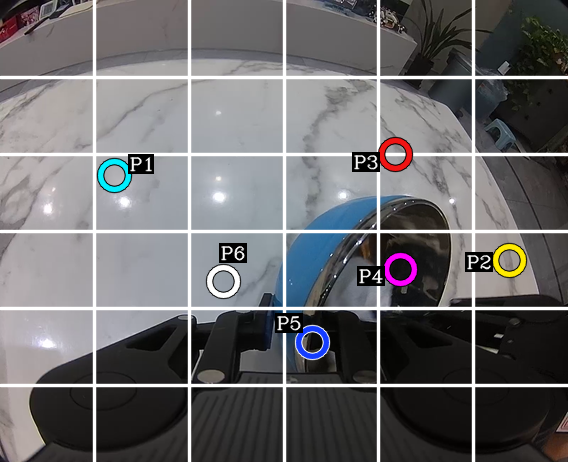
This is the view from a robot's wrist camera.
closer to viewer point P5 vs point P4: Point P5.
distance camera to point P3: 0.328 m.
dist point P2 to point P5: 0.409 m.
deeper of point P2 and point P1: Point P2.
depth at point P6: 0.200 m.
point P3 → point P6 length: 0.275 m.
